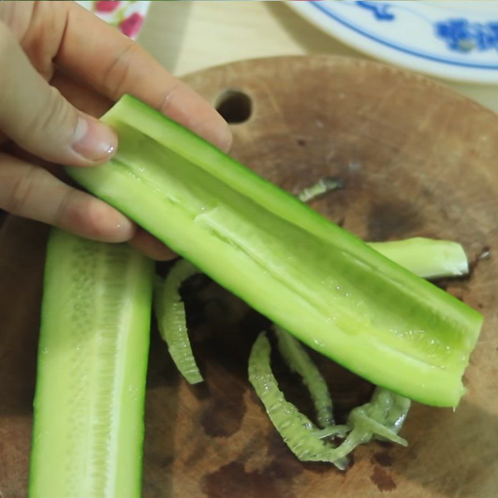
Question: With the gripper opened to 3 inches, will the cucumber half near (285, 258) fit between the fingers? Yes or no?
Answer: Yes

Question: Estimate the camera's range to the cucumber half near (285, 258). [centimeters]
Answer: It's 31.3 centimeters away.

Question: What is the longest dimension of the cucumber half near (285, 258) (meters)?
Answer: I'd say 0.155 meters.

